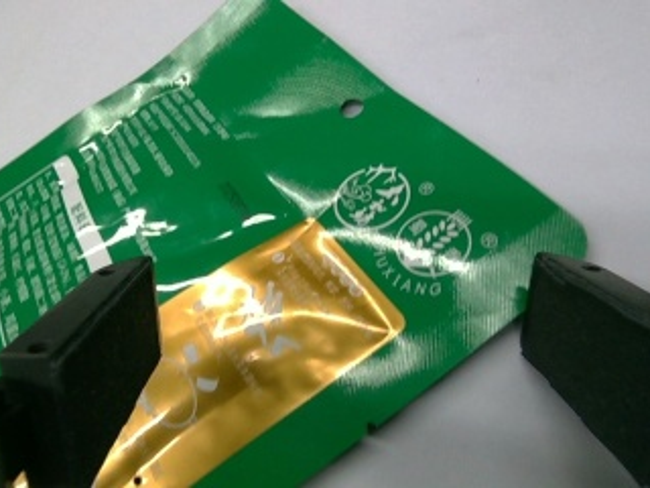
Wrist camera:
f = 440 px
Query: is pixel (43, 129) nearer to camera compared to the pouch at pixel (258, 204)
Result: nope
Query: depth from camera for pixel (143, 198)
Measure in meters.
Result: 0.144 meters
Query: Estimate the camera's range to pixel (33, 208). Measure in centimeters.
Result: 15.3 centimeters
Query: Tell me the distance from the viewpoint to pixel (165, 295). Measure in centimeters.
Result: 12.0 centimeters
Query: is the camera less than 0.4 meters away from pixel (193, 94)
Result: yep
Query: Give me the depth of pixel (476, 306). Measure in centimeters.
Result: 11.2 centimeters
